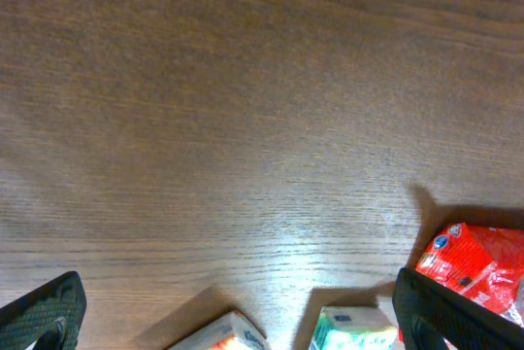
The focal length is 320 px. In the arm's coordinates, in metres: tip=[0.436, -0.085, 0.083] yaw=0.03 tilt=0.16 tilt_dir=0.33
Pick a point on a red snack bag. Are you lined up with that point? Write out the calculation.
Red snack bag: at (478, 259)
Going straight down, the gripper lands at: (215, 171)
Error right in the picture ≈ 0.169 m
Error up in the picture ≈ -0.061 m
Picture right, in the arm's axes = (cos(yaw), sin(yaw)) = (cos(0.03), sin(0.03)) = (1.000, 0.030)
Picture up, in the arm's axes = (-sin(yaw), cos(yaw)) = (-0.030, 1.000)
Move = error right × picture right + error up × picture up = 0.169 × (1.000, 0.030) + (-0.061) × (-0.030, 1.000) = (0.171, -0.056) m
Goal = tip + move = (0.436, -0.085) + (0.171, -0.056) = (0.607, -0.141) m
Distance to move = √(0.171² + (-0.056)²) = 0.180 m
Lined up (within 0.02 m)? 0.180 ≥ 0.02, so no
